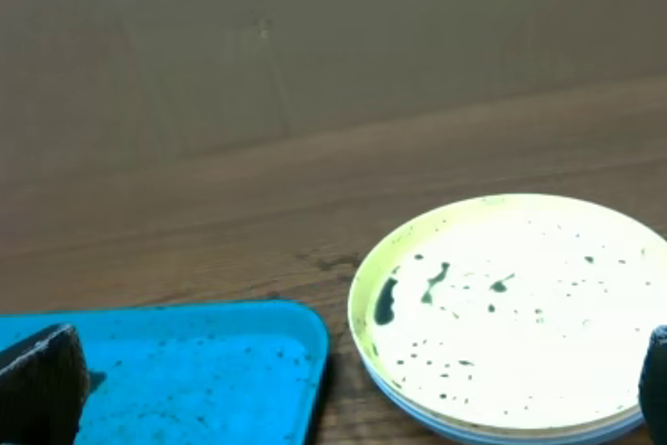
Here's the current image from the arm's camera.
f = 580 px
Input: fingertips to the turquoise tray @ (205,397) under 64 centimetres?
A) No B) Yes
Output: B
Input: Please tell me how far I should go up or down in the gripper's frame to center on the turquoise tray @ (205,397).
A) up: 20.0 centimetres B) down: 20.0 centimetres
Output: B
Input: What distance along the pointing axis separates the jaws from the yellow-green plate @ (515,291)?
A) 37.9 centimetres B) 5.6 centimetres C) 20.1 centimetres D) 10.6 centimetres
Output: C
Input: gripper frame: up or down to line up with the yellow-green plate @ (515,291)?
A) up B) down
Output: B
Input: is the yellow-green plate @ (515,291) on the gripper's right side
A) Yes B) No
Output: A
